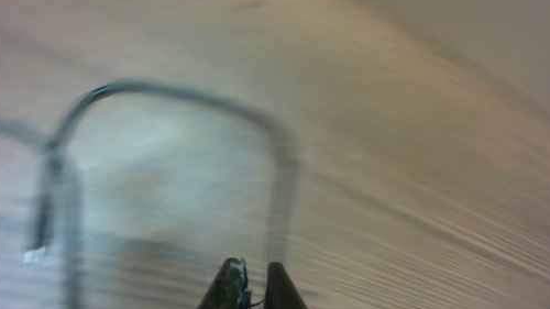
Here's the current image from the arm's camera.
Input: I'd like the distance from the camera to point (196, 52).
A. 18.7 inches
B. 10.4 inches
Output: B
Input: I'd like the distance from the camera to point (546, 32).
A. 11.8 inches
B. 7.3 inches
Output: A
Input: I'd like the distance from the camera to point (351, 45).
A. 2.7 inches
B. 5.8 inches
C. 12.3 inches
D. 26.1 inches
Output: C
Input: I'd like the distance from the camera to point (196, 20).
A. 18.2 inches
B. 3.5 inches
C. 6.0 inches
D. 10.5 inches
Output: D
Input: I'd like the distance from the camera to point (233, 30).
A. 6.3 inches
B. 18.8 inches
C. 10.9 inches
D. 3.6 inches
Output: C
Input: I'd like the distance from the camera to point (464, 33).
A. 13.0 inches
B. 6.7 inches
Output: A
